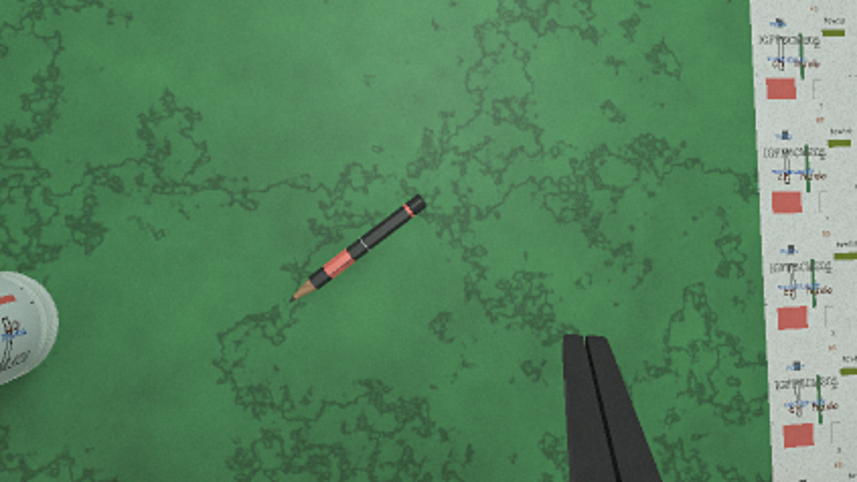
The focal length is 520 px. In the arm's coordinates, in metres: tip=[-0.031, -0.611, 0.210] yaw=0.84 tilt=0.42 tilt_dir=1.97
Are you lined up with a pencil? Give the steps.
Pencil: at (361, 246)
Spot straight below the gripper: (480, 259)
Error right in the picture ≈ -0.078 m
Error up in the picture ≈ 0.008 m
Picture right, in the arm's axes = (cos(yaw), sin(yaw)) = (cos(0.84), sin(0.84)) = (0.667, 0.745)
Picture up, in the arm's axes = (-sin(yaw), cos(yaw)) = (-0.745, 0.667)
Move = error right · picture right + error up · picture up = -0.078 · (0.667, 0.745) + 0.008 · (-0.745, 0.667) = (-0.058, -0.053) m
Target = tip + move = (-0.031, -0.611) + (-0.058, -0.053) = (-0.089, -0.664) m
Distance to move = √((-0.058)² + (-0.053)²) = 0.079 m
Lined up (within 0.02 m)? 0.079 ≥ 0.02, so no
